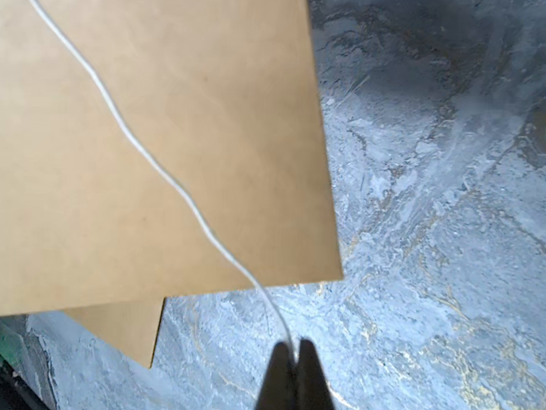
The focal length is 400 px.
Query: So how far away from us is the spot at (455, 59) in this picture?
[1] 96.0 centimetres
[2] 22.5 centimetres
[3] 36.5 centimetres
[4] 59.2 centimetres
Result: [2] 22.5 centimetres
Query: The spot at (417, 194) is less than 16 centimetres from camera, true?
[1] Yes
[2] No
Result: [2] No
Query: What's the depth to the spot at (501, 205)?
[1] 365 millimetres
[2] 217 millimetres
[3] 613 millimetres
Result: [2] 217 millimetres
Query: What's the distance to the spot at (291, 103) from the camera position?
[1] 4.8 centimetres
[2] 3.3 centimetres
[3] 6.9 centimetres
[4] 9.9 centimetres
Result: [4] 9.9 centimetres
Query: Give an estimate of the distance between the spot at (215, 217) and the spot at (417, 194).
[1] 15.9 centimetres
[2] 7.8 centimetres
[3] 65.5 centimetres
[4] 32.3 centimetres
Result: [1] 15.9 centimetres
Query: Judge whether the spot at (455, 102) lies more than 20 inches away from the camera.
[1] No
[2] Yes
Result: [1] No
